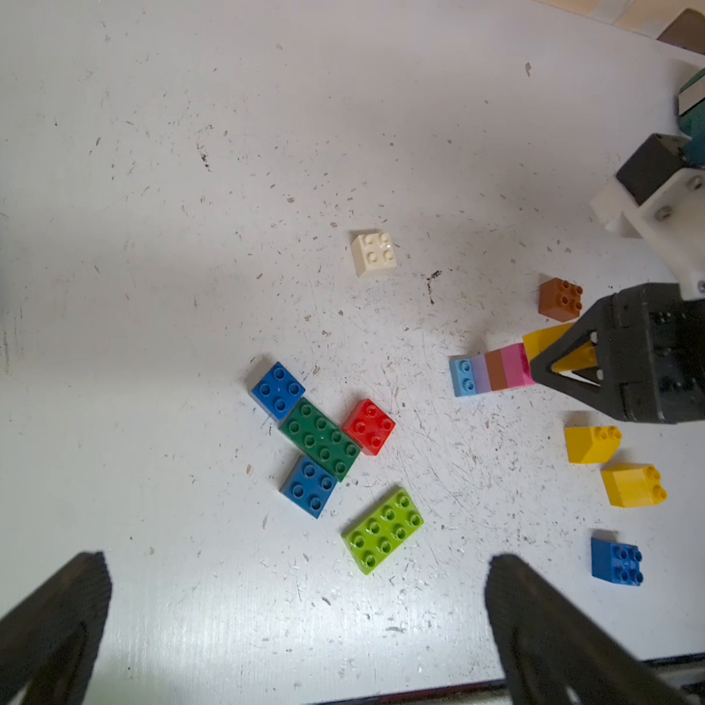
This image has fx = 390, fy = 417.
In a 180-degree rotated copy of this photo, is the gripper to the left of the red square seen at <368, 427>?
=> no
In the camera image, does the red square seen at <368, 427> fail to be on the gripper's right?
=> no
